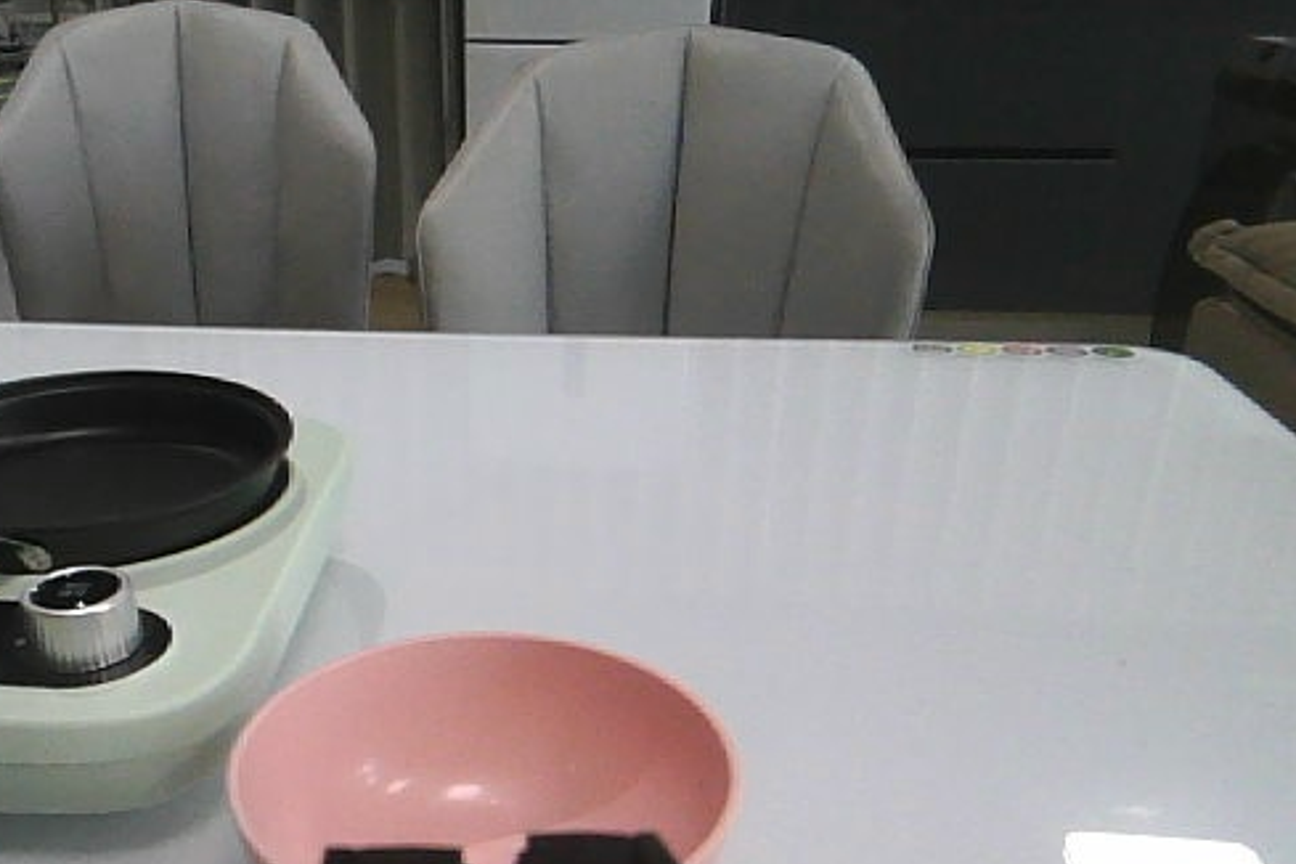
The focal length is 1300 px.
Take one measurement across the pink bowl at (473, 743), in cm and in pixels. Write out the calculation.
Actual size ≈ 13.0 cm
Edges: (229, 781), (735, 781)
Apparent size = 735 − 229 = 506 px
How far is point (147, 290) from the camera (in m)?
1.757
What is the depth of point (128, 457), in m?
0.545
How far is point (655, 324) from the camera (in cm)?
132.6
